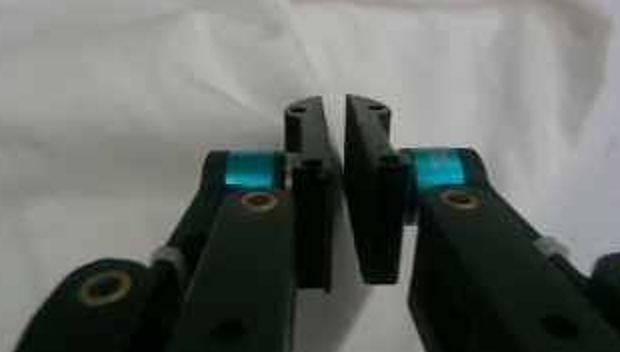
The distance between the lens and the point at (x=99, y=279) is 6 cm.
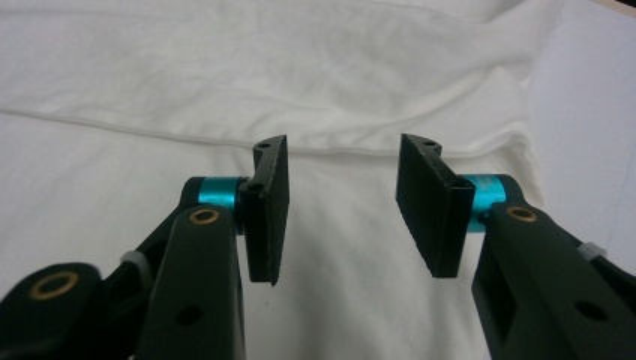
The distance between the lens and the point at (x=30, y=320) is 5 cm.
